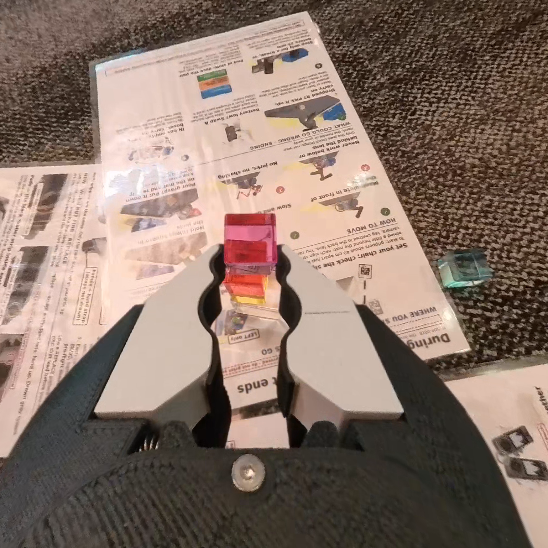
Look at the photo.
**Question:** At what distance from the camera does the surface at (508, 361) appear in centimetres? Number only.
**Answer:** 23.6

**Question:** At what distance from the camera does the surface at (318, 436) appear in centimetres? Number only.
**Answer:** 5.9

**Question:** At what distance from the camera does the surface at (108, 77) appear in centimetres? Number only.
**Answer:** 34.4

**Question:** At what distance from the camera does the surface at (453, 236) appear in centimetres? Number only.
**Answer:** 27.1

**Question:** At what distance from the camera does the surface at (21, 153) appear in centimetres? Number only.
**Answer:** 30.9

